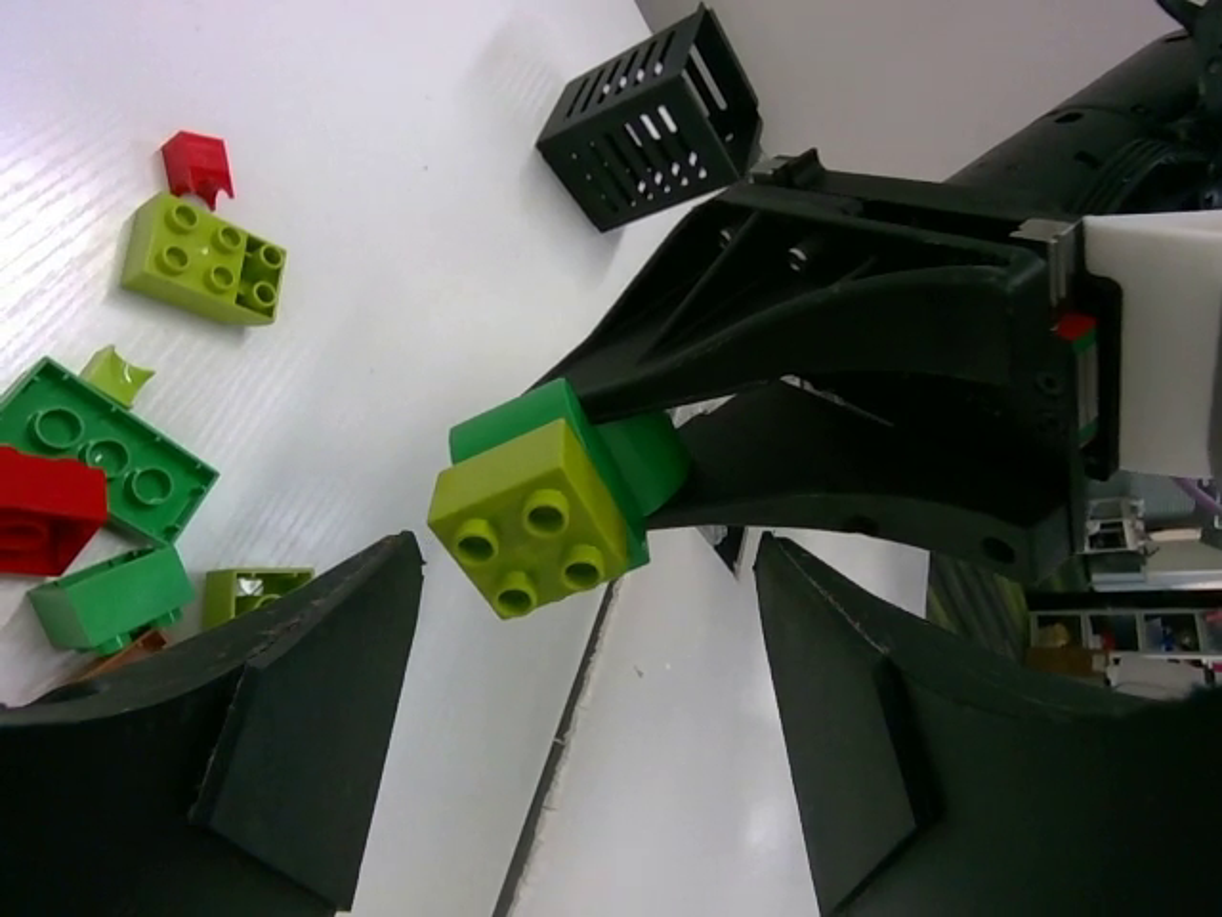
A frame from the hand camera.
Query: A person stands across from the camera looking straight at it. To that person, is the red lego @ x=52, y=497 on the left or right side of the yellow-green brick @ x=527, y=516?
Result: Right
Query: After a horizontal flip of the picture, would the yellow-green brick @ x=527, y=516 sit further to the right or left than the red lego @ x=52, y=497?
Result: Left
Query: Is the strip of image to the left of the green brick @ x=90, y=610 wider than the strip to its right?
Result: No
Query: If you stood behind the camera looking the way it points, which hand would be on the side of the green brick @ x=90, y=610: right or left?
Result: Left
